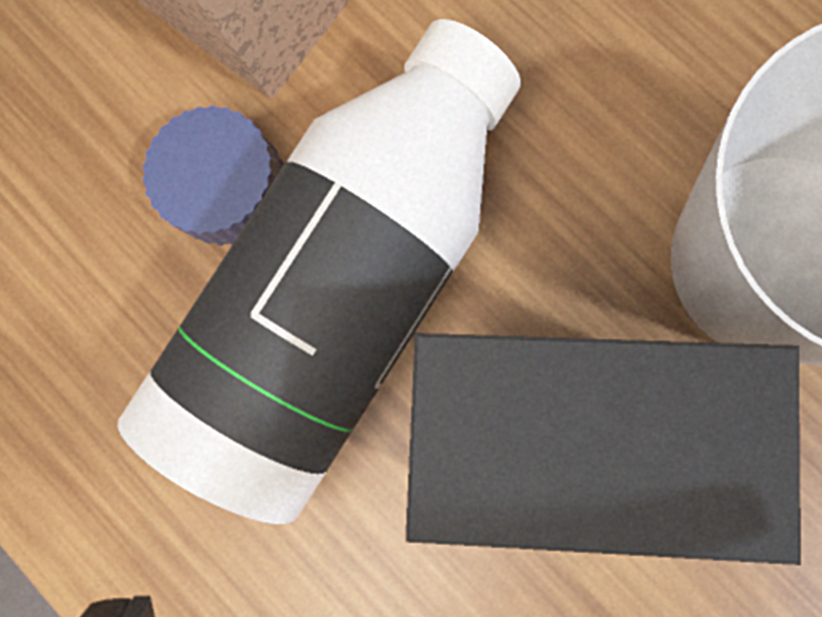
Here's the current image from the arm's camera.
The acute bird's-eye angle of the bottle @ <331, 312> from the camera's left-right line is 57 degrees.
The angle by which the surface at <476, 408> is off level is 0 degrees.
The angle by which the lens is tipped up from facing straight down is 12 degrees.
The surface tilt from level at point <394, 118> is 28 degrees.
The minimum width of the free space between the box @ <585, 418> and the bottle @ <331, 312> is 0.012m.
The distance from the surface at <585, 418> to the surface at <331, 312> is 0.074m.
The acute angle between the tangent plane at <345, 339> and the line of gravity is 49 degrees.
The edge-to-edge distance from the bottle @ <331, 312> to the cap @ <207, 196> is 0.010m.
